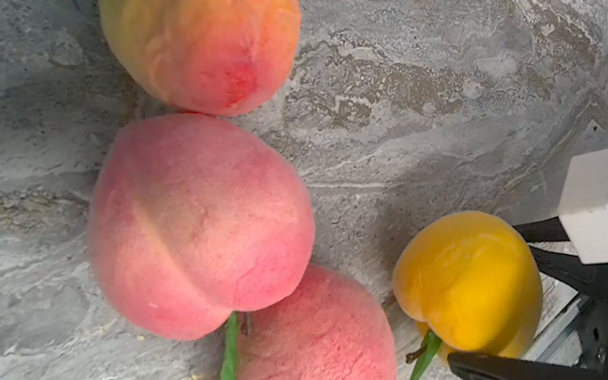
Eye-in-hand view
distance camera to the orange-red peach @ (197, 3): 7 inches.
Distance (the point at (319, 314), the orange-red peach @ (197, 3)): 5 inches.
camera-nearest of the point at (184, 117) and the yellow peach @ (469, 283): The point at (184, 117).
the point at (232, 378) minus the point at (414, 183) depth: -3 inches.
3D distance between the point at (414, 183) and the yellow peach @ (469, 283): 3 inches.
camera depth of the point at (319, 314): 8 inches.
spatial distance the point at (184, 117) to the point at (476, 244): 6 inches.
